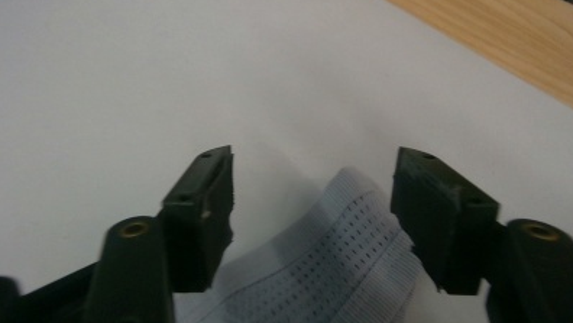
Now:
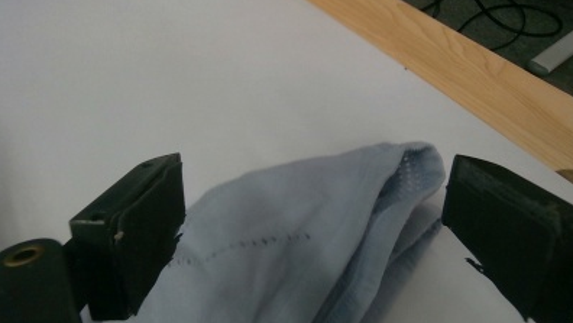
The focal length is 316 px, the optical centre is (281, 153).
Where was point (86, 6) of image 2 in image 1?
[52, 64]
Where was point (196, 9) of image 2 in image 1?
[243, 58]
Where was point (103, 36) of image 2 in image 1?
[90, 128]
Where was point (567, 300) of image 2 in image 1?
on the gripper
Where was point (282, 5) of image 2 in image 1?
[395, 41]
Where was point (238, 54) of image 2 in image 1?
[345, 158]
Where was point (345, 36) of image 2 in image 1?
[535, 107]
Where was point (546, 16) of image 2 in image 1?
out of view
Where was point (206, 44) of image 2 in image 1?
[279, 136]
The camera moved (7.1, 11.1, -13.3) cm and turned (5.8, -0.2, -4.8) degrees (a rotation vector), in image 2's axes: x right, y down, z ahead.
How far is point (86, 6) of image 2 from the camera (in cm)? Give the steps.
In image 1: (52, 64)
Lens distortion: small
Without the rotation = (52, 64) rotated by (-5.8, 0.2, 4.8) degrees = (66, 80)
Shift in y = 80 - 6 = 74 px
Pixels from centre = 80 - 153 = -73 px
Depth = (focal length × move down - pixels from centre × move ahead) / shift = (316 × 11.1 - (-73) × (-13.3)) / 74 = (3507.6 - 970.9) / 74 = 2536.7 / 74 = 34.3 cm
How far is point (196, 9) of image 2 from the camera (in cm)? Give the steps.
In image 1: (243, 58)
Lens distortion: small
Without the rotation = (243, 58) rotated by (-5.8, 0.2, 4.8) degrees = (252, 89)
Shift in y = 89 - 9 = 80 px
Pixels from centre = 89 - 153 = -64 px
Depth = (focal length × move down - pixels from centre × move ahead) / shift = (316 × 11.1 - (-64) × (-13.3)) / 80 = (3507.6 - 851.2) / 80 = 2656.4 / 80 = 33.2 cm
